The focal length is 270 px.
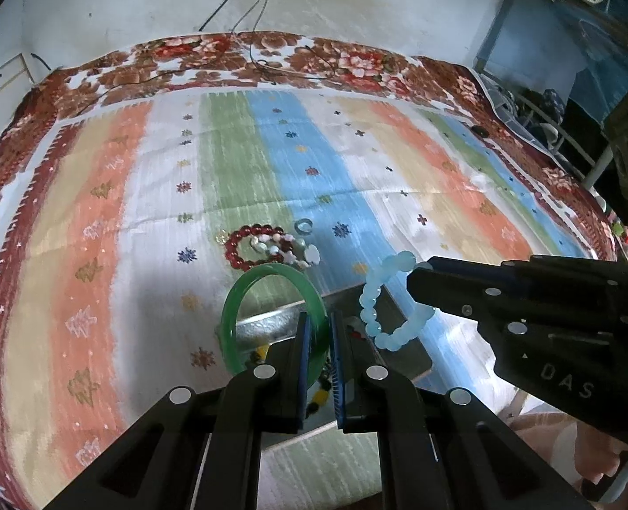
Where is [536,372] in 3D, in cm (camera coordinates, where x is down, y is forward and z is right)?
(3.3, 5.1, 6.1)

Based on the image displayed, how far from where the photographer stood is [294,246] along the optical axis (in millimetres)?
311

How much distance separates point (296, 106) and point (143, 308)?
20.31 inches

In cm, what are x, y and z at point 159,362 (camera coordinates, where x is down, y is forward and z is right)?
(9.6, 20.1, -13.9)

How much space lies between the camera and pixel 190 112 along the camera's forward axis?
45.8cm

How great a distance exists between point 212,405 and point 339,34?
3.965 feet

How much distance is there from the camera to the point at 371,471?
17.6cm

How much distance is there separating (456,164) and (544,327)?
0.592m

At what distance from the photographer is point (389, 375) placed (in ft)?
0.246

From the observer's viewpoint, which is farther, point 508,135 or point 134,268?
point 508,135

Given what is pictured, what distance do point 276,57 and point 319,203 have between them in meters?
0.692

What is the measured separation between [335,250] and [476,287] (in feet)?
0.740

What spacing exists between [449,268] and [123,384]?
10.51 inches

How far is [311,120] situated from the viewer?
51.4 cm

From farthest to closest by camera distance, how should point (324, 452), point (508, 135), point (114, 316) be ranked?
point (508, 135), point (114, 316), point (324, 452)

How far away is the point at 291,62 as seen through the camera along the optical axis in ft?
2.368

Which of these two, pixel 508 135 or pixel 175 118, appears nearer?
pixel 175 118

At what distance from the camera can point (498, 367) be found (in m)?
0.068

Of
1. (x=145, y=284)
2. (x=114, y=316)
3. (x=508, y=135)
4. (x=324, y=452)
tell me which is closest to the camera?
(x=324, y=452)

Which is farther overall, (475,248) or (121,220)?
(475,248)

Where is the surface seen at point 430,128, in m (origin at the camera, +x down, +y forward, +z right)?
(-0.351, 0.642, 0.320)

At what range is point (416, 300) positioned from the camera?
131 millimetres

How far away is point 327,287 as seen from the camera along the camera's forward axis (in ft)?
0.953
